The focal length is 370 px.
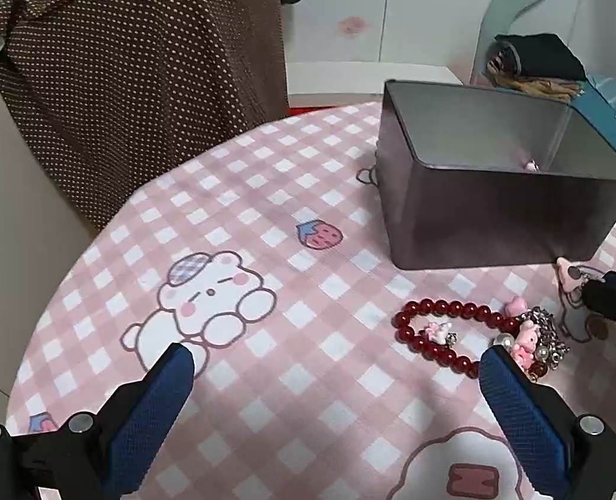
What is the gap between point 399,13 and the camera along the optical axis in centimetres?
105.7

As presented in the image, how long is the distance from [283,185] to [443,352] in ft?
0.486

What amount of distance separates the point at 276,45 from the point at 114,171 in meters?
0.486

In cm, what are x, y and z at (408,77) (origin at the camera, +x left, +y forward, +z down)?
(-33.0, 109.4, -58.0)

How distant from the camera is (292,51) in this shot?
118.0cm

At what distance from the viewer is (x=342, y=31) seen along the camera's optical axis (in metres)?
1.121

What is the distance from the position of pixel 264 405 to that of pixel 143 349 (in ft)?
0.222

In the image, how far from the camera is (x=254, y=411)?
0.473 ft

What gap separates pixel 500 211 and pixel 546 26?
4.750ft

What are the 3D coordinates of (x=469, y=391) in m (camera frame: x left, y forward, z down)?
(-0.072, 0.144, 0.064)

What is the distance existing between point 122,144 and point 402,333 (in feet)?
2.137

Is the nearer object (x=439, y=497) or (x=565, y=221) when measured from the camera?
(x=439, y=497)

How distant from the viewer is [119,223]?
222 millimetres

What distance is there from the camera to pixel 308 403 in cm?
14.6

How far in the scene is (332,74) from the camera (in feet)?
3.635

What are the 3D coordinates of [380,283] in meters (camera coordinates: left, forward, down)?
(-0.038, 0.186, 0.017)

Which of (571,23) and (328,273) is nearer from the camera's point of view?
(328,273)

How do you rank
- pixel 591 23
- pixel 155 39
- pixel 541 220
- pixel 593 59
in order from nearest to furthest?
pixel 541 220 < pixel 155 39 < pixel 591 23 < pixel 593 59

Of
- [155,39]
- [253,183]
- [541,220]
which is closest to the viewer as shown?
[541,220]

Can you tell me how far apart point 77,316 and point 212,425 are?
104 millimetres

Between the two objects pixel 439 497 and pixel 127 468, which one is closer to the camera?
pixel 127 468

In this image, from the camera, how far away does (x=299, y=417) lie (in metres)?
0.142

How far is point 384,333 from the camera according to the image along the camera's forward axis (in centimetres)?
16.7
